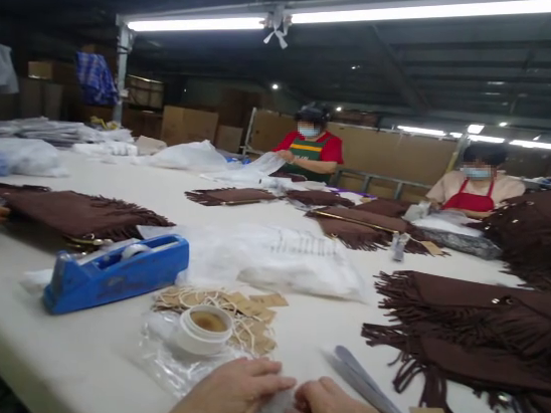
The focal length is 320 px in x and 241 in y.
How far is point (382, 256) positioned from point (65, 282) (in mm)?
727

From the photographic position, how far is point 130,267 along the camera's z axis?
1.732ft

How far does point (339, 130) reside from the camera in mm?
3433

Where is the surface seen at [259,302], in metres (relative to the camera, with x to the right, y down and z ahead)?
(-0.029, 0.225, 0.583)

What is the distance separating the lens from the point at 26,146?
3.806ft

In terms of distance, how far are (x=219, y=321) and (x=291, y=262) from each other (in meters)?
0.226

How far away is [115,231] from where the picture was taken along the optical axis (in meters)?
0.688

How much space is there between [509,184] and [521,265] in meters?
1.068

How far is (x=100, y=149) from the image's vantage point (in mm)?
1739

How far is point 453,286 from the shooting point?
0.693 meters

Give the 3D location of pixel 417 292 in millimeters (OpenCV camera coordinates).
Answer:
(294, 234, 681)

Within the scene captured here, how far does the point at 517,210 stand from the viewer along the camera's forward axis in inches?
43.06

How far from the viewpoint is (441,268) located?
88.3cm

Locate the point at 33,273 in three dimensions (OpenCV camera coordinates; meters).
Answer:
(-0.428, 0.155, 0.569)

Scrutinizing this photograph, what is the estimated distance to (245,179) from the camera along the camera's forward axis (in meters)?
1.641

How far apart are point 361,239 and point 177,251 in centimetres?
58.8

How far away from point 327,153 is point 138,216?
1413 millimetres

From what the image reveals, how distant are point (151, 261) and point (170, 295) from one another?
81mm
